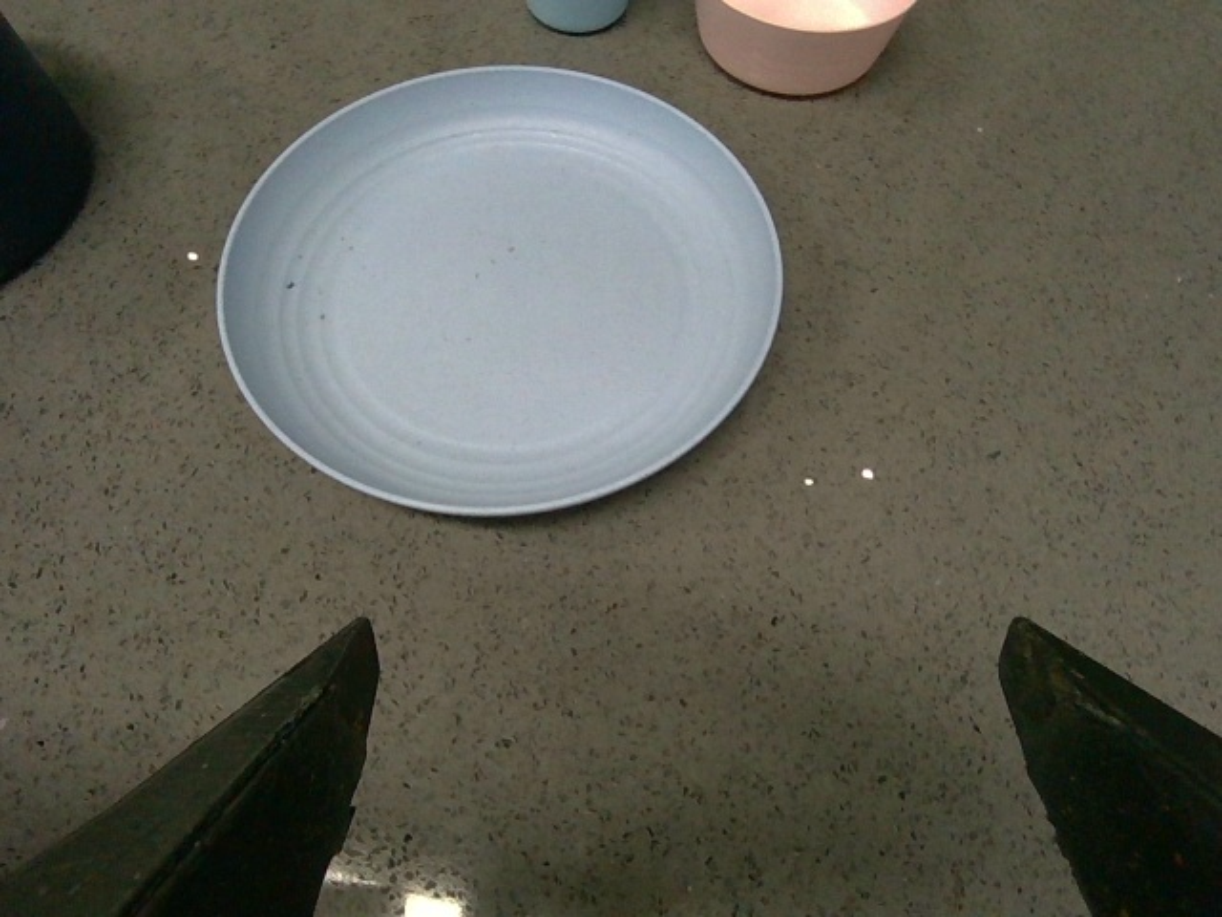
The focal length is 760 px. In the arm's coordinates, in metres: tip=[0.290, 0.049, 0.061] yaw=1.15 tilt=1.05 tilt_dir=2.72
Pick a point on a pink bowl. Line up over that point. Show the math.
Pink bowl: pixel (783, 46)
Where the gripper would land: (630, 795)
Error right in the image: about 0.072 m
Error up in the image: about 0.325 m
Image right, in the arm's axes = (cos(yaw), sin(yaw)) = (cos(1.15), sin(1.15)) = (0.408, 0.913)
Image up, in the arm's axes = (-sin(yaw), cos(yaw)) = (-0.913, 0.408)
Move = error right * image right + error up * image up = 0.072 * (0.408, 0.913) + 0.325 * (-0.913, 0.408) = (-0.267, 0.198) m
Goal = tip + move = (0.290, 0.049) + (-0.267, 0.198) = (0.023, 0.247) m
Length of the move = sqrt((-0.267)^2 + 0.198^2) = 0.332 m
Lined up before the move (within 0.02 m)? 0.332 >= 0.02, so no
